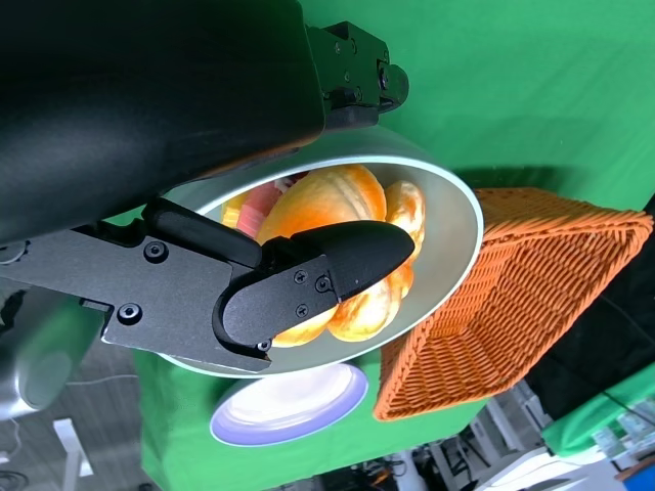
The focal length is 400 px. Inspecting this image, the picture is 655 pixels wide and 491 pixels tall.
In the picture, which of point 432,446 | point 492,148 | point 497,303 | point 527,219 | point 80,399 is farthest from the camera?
point 432,446

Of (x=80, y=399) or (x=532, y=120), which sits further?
(x=80, y=399)

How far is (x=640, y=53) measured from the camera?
0.303 meters

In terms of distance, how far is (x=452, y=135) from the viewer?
0.309 metres

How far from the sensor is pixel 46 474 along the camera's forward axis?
188.6cm

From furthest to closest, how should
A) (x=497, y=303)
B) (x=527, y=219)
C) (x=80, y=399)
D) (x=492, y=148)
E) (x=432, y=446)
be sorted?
(x=432, y=446)
(x=80, y=399)
(x=497, y=303)
(x=492, y=148)
(x=527, y=219)

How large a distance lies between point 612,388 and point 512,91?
2.769 feet

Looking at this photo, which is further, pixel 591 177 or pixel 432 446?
pixel 432 446

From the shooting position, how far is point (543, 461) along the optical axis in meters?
1.216

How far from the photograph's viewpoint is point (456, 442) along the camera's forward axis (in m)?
3.671

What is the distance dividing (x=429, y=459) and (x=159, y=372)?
3.616 meters

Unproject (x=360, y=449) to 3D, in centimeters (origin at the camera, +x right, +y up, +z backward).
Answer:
(5.0, -38.2, -75.0)

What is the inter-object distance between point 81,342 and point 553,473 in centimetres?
165.0

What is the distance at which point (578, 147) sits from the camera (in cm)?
36.0

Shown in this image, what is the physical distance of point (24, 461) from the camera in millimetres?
1759

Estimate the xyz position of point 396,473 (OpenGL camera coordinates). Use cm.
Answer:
(43.6, -158.8, -279.1)

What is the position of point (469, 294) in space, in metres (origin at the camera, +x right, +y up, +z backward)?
(0.153, -0.054, -0.455)

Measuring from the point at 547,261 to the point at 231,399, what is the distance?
36.6 cm

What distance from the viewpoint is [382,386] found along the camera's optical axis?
41.0cm

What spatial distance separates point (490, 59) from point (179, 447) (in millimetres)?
581

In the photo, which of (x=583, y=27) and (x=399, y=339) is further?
(x=399, y=339)

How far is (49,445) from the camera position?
1.727 metres

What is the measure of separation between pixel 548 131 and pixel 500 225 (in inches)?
5.03
